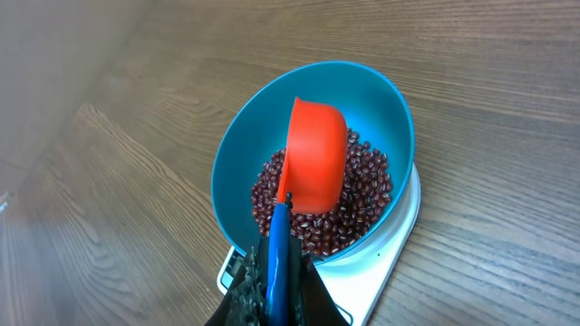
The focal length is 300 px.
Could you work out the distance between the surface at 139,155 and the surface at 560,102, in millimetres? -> 575 millimetres
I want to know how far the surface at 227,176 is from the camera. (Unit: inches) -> 10.5 inches
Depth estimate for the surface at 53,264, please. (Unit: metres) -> 0.516 metres
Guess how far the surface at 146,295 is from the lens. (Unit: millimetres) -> 378 millimetres
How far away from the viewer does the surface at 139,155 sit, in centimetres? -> 53.1 centimetres
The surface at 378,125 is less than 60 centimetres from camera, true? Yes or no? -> yes
